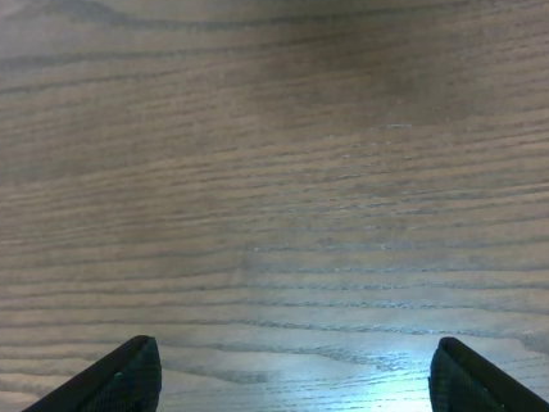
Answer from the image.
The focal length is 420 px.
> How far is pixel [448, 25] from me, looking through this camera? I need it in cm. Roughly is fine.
22 cm
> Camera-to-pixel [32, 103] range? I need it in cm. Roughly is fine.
27 cm
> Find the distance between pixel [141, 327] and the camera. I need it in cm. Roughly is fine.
26 cm
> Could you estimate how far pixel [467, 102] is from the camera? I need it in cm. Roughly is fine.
22 cm
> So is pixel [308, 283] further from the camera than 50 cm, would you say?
no
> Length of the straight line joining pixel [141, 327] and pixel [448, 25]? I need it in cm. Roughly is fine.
25 cm
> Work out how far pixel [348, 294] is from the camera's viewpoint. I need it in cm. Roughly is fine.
24 cm
